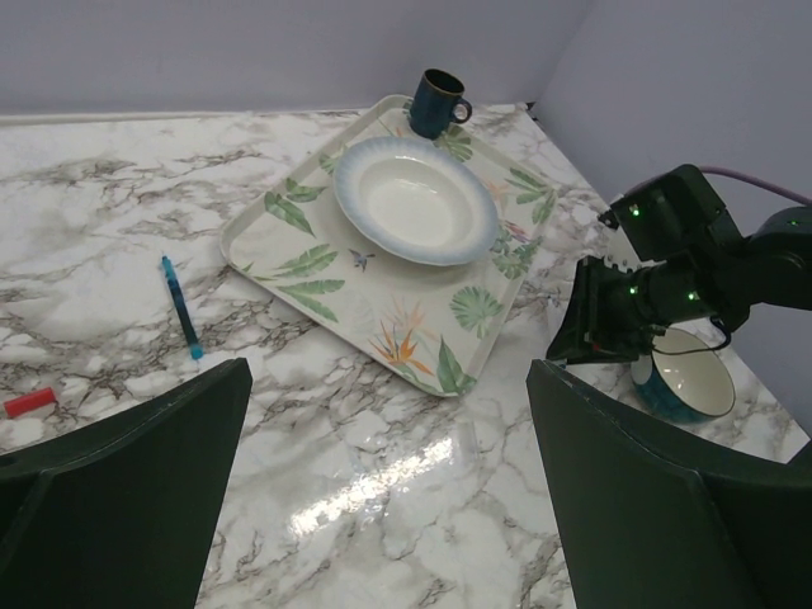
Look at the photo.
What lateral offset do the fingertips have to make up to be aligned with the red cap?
279 millimeters left
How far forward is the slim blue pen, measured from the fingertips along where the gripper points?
231 millimeters
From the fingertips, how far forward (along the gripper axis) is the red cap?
107 millimeters
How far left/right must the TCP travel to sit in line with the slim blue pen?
214 millimeters left
